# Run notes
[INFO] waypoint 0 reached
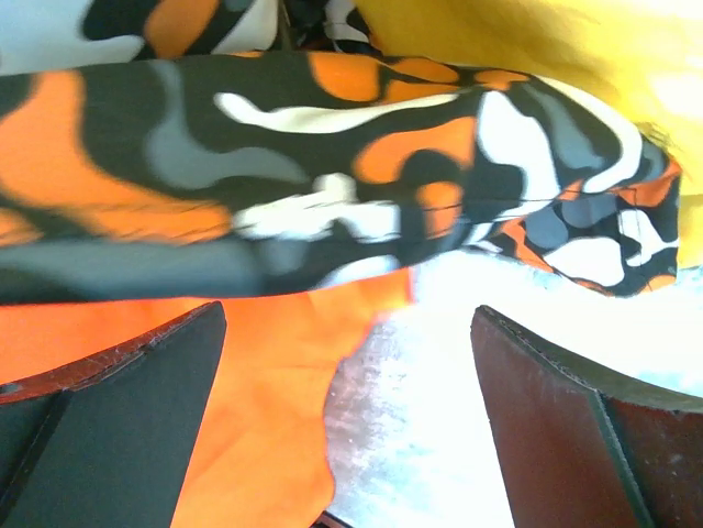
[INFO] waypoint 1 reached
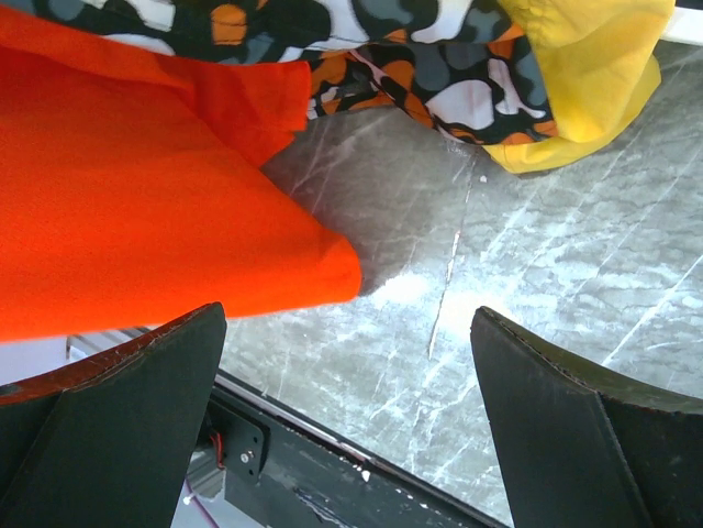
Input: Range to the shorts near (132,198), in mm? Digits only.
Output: 217
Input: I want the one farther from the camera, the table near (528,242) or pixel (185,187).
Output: table near (528,242)
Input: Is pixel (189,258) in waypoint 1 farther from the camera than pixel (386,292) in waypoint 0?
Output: Nope.
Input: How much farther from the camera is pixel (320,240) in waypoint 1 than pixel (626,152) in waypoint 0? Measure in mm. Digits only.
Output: 161
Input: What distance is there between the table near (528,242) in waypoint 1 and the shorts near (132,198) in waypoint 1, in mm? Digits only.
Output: 251
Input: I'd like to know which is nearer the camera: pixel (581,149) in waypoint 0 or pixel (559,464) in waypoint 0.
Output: pixel (559,464) in waypoint 0
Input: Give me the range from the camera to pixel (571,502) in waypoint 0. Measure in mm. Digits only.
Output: 79
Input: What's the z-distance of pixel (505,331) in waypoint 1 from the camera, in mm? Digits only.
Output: 115
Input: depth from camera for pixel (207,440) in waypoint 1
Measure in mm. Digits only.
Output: 480
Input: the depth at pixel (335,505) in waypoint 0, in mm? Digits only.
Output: 410
